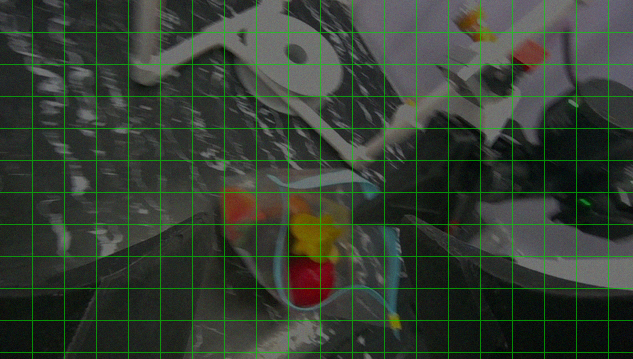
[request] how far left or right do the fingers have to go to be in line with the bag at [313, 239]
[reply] 0.6cm to the right.
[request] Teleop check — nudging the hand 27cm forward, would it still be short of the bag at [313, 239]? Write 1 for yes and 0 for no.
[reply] 0
